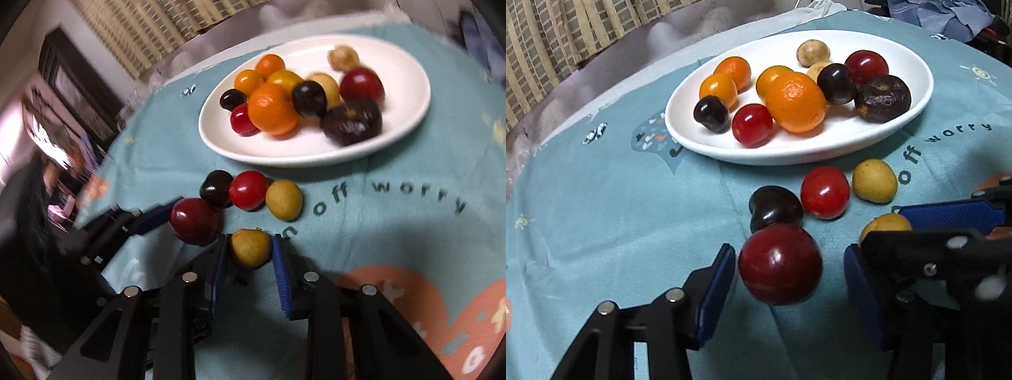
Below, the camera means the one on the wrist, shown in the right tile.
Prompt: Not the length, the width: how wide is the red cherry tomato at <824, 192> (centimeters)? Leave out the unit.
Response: 2.8

